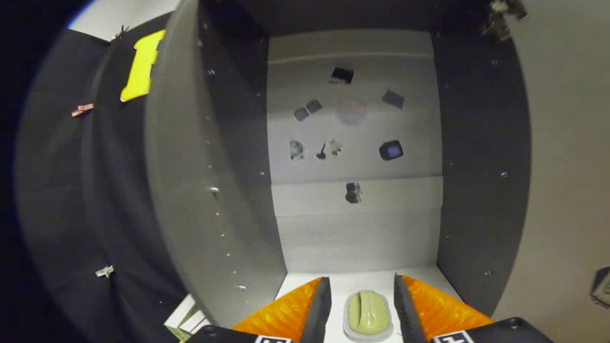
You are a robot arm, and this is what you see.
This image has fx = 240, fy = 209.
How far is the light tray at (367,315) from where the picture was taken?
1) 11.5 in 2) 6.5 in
1)
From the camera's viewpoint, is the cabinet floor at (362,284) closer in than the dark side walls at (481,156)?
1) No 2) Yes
1)
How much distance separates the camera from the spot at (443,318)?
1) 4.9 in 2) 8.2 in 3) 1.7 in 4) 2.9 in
4)
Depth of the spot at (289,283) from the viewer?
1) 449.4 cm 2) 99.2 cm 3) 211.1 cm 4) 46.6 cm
4)
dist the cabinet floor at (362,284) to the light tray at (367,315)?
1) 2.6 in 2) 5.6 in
2)
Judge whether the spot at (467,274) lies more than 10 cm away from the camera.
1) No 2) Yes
2)
